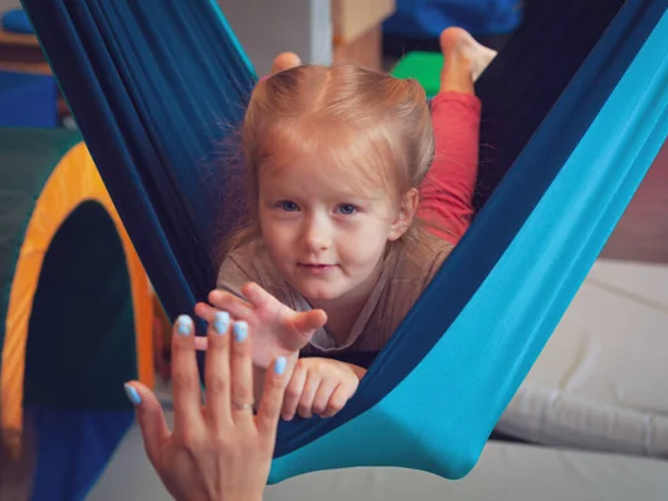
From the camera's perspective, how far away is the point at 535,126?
133 centimetres

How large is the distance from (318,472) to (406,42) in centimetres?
376

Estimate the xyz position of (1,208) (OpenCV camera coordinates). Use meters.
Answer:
(-0.44, -0.06, 1.25)

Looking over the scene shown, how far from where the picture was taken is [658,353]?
2006mm

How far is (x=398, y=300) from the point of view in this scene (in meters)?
1.18

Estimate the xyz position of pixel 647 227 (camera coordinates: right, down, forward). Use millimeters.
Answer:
(1059, -79, 3145)

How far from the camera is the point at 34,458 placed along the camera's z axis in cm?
177

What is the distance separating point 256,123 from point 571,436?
1125 mm

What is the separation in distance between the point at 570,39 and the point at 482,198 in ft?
0.90

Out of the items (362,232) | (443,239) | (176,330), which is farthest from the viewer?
(443,239)

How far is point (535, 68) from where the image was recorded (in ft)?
4.59

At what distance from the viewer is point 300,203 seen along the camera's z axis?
994 mm

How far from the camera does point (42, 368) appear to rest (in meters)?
1.97

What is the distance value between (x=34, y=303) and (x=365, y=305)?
0.95 m

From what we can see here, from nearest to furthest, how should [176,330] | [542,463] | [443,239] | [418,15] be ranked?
1. [176,330]
2. [443,239]
3. [542,463]
4. [418,15]

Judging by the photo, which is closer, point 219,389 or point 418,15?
point 219,389

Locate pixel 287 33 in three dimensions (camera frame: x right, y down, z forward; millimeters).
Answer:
(-137, -640, 2758)

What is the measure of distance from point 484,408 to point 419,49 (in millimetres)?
4262

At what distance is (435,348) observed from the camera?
3.01 feet

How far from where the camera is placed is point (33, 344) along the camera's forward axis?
192 cm

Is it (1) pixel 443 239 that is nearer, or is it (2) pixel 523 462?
(1) pixel 443 239

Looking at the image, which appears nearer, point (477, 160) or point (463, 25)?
point (477, 160)

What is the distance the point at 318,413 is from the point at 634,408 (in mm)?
1165
